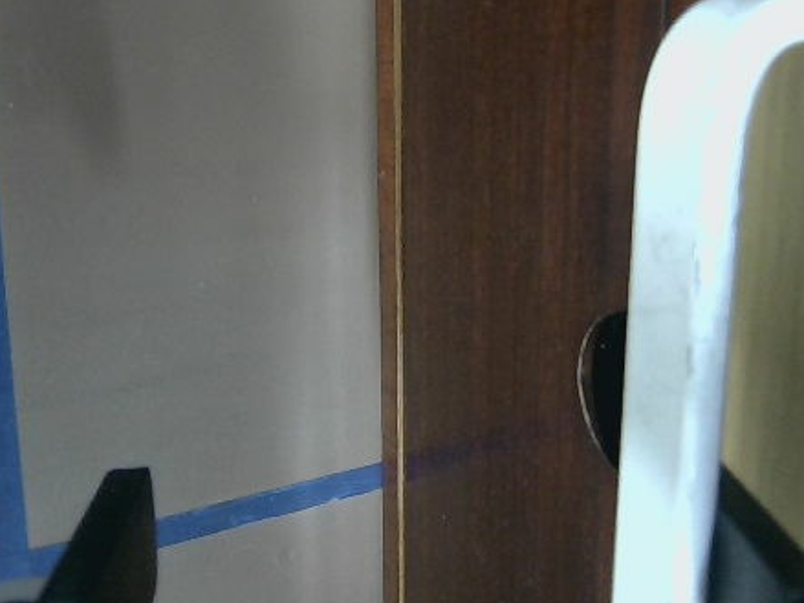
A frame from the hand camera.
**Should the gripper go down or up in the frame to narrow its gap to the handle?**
up

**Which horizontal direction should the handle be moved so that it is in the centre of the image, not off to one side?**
left

